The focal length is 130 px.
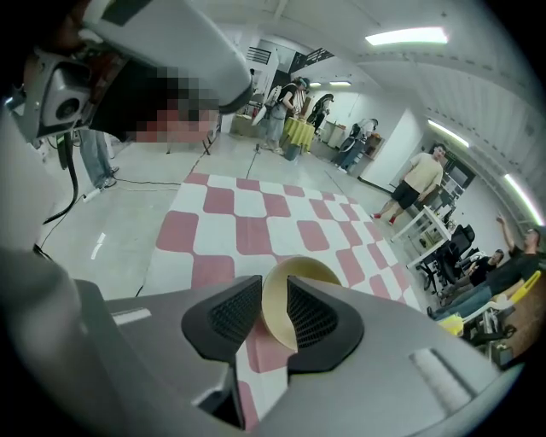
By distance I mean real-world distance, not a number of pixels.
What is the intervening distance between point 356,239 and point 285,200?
0.233m

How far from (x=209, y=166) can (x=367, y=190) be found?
349.9cm

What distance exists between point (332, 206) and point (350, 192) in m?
2.391

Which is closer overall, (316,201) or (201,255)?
(201,255)

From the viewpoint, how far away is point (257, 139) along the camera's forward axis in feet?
9.291

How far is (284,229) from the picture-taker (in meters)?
0.278

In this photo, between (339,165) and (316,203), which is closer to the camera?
(316,203)

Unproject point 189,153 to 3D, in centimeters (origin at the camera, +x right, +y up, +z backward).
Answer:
(-125.2, 91.7, -162.4)

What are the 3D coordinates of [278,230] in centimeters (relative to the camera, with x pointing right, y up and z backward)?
(1.1, -3.4, -27.1)

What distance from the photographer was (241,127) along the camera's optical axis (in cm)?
267.6

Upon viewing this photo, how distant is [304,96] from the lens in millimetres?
3533

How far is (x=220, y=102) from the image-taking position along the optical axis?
0.156ft

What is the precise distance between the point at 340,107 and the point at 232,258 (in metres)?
5.261

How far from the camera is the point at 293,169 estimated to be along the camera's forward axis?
220.8 cm

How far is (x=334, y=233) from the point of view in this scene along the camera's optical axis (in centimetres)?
31.8

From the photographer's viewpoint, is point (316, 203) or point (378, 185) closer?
point (316, 203)

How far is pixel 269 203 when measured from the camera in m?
0.319
